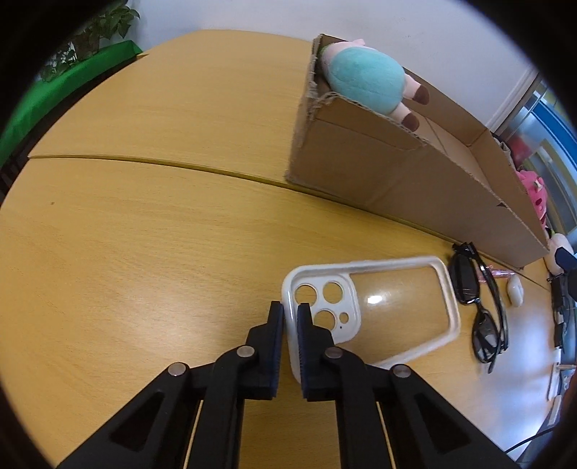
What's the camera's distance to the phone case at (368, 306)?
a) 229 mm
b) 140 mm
b
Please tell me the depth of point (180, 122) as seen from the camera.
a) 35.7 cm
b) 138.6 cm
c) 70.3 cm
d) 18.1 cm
d
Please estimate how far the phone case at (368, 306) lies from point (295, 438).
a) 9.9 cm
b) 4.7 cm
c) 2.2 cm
a
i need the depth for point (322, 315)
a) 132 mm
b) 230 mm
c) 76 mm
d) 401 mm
a
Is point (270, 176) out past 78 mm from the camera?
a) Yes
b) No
a
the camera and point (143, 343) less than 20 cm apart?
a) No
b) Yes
b
